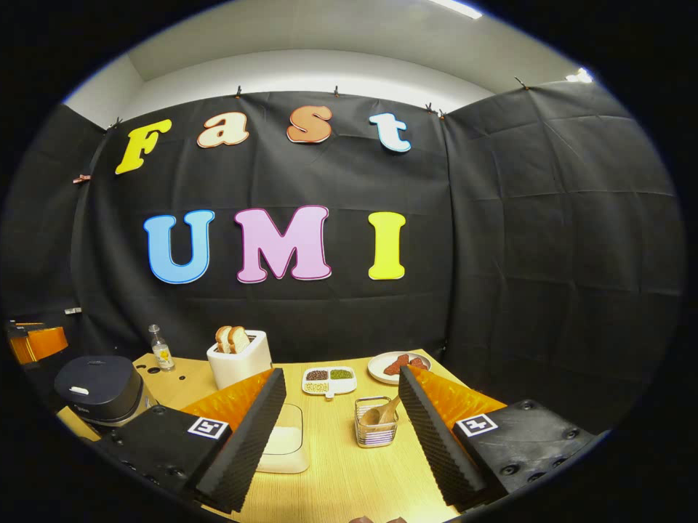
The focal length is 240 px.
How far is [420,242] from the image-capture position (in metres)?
1.049

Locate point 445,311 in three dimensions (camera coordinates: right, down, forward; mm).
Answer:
(492, 288, 1092)

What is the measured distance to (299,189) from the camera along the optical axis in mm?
882

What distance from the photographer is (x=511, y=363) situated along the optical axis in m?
0.739

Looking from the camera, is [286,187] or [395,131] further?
[395,131]

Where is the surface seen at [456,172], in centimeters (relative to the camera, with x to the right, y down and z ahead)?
(59.6, -56.1, 111.0)

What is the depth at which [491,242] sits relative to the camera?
93.4 cm

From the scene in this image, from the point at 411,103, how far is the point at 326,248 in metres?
1.204

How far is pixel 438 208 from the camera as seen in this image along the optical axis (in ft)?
3.572

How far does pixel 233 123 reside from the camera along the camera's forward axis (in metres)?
0.788

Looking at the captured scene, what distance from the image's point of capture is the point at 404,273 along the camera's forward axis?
1.020 meters

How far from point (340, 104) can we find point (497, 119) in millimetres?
843

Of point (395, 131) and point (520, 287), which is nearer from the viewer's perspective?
point (520, 287)

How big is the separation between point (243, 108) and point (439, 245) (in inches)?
48.42

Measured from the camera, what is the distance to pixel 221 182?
0.789 metres

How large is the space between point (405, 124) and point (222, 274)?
124.8cm

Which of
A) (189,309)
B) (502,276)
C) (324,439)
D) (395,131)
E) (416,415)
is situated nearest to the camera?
(416,415)
